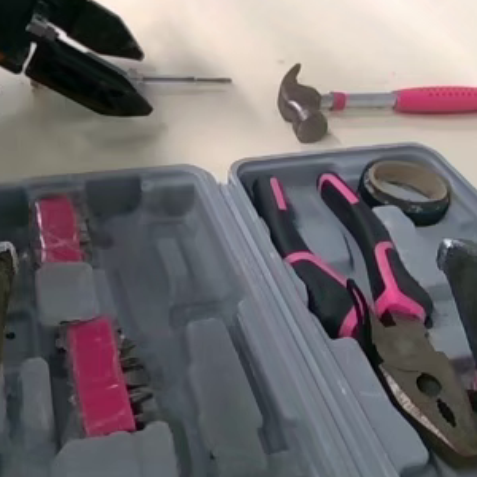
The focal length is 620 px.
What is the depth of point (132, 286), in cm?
25.6
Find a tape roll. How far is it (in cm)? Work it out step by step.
Pixel: (385, 183)
Edge pixels: (364, 172), (447, 206)
Apparent size = √((447 − 364)² + (206 − 172)²) = 90 px
Actual size ≈ 4.1 cm
Distance = focal length × actual size / apparent size = 620 × 4.1 / 90 = 28.2 cm
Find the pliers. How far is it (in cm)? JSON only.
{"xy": [420, 382], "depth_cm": 21.7}
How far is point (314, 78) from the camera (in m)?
0.42
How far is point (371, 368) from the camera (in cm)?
22.4
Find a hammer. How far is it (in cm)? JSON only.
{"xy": [301, 104], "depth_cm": 37.1}
